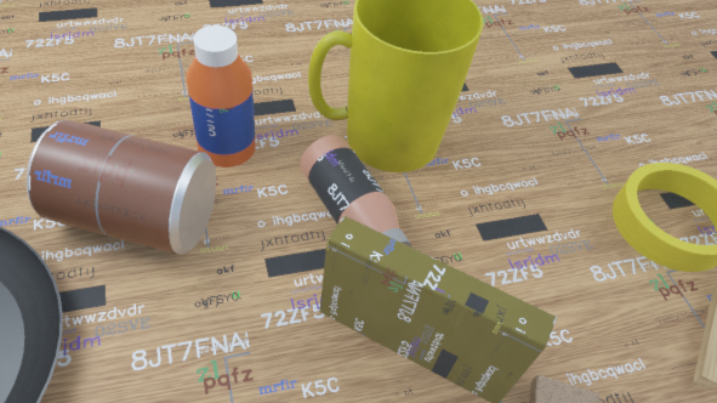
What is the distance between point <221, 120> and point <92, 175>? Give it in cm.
10.7
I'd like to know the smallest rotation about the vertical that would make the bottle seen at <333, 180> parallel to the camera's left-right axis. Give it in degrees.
60
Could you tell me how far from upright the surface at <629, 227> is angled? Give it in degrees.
0
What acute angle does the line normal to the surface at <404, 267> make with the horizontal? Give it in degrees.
89
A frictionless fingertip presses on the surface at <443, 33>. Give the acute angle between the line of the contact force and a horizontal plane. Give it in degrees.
2
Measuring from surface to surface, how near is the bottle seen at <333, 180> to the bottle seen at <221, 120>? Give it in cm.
4.8
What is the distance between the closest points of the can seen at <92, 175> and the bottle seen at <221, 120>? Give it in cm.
3.3
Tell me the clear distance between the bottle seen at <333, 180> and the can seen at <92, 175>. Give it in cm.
6.8
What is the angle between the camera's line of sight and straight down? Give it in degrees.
40
